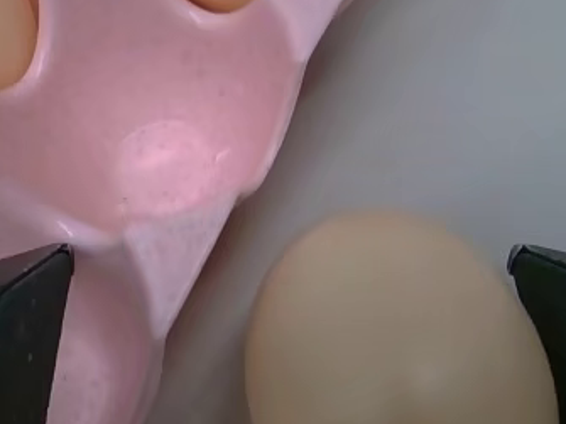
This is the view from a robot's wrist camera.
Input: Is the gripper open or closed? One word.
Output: Open
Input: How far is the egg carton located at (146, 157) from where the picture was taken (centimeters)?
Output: About 12.4 cm.
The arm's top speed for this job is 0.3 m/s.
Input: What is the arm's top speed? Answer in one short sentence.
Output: The arm's top speed is 0.3 m/s.
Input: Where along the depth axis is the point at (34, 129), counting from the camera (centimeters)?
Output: Around 10.9 cm.
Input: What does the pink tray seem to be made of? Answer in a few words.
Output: Shiny molded plastic
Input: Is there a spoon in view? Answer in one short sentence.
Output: No, there is no spoon in view.
